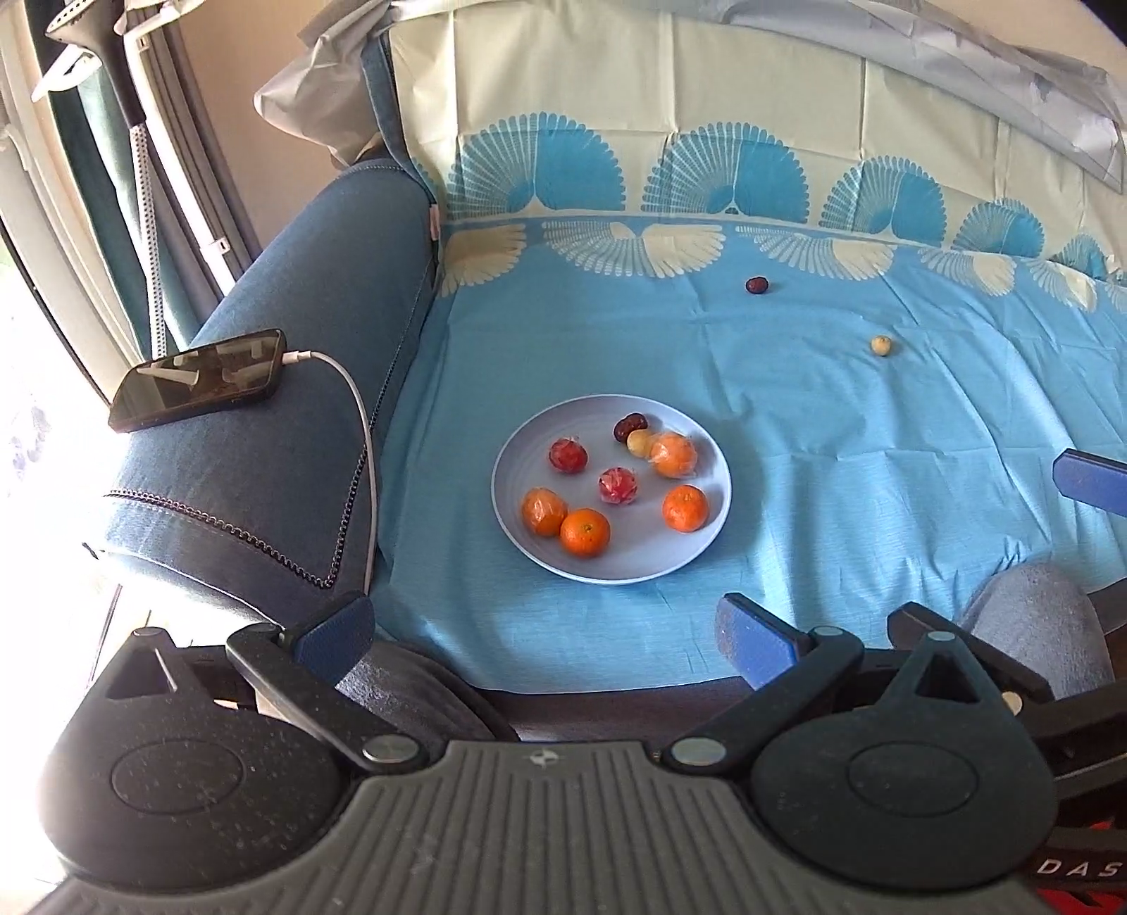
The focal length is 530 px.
> The phone or the blue cloth at [889, 481]: which one is farther away from the camera?
The blue cloth
> Tell me how wide the plate is. Roughly is fine.
~20 centimetres
> Find the depth of the plate. Roughly is fine.
~40 centimetres
> Now find how far the phone at [240, 369] is from the blue cloth at [889, 481]. Roughly is fine.
~56 centimetres
